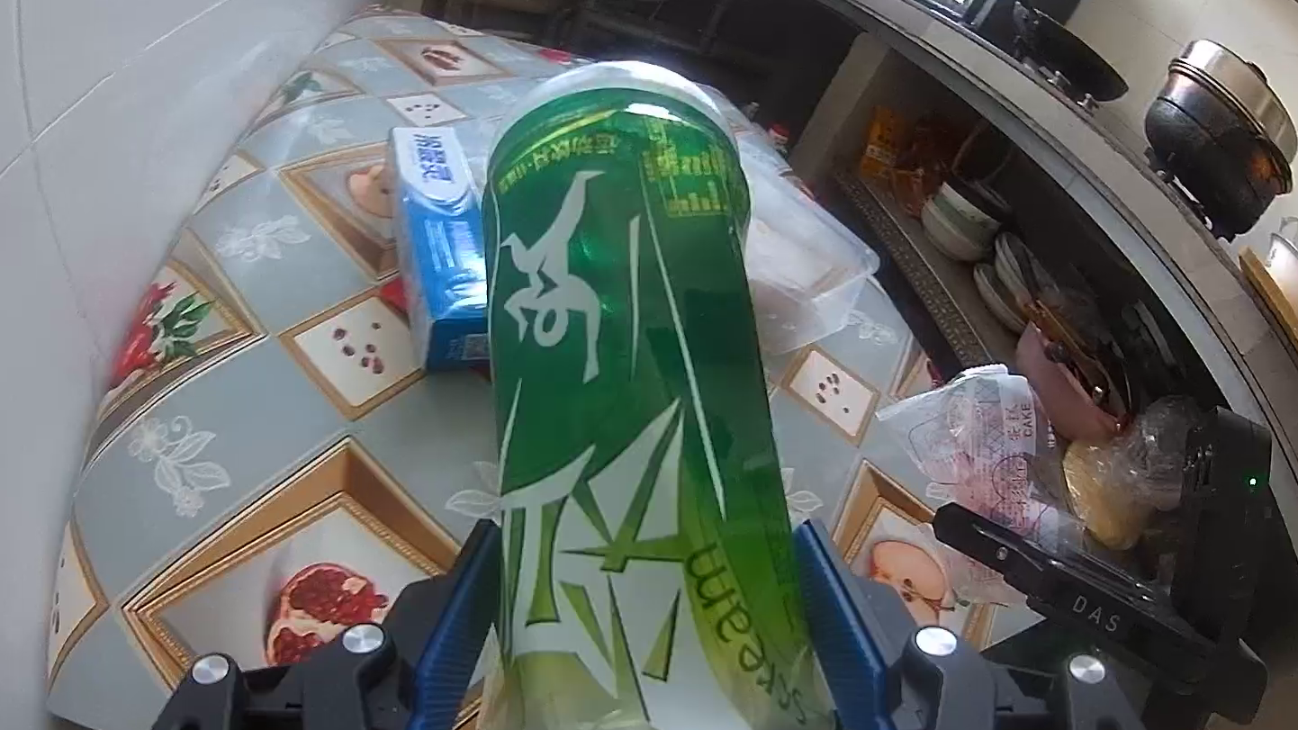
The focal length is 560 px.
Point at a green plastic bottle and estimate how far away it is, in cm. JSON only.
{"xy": [658, 715], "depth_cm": 7.5}
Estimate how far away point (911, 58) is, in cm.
84.6
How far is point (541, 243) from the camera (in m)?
0.11
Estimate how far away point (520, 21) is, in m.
1.33
